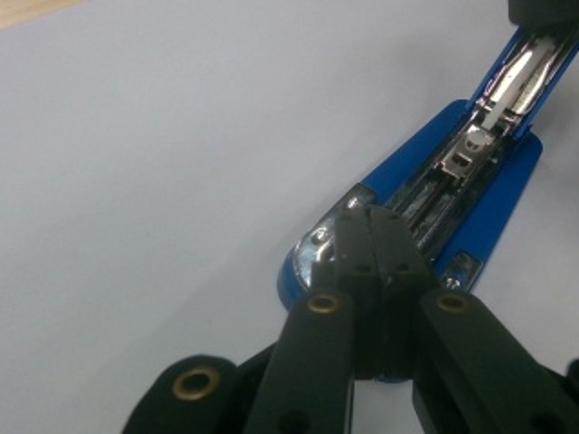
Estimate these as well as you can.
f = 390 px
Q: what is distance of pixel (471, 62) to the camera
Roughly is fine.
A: approx. 22cm
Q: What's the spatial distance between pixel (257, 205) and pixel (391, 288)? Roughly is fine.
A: approx. 9cm
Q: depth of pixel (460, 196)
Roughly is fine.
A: approx. 13cm
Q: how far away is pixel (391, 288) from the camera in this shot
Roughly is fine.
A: approx. 7cm
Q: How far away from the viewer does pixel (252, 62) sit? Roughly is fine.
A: approx. 21cm
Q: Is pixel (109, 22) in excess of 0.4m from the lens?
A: no
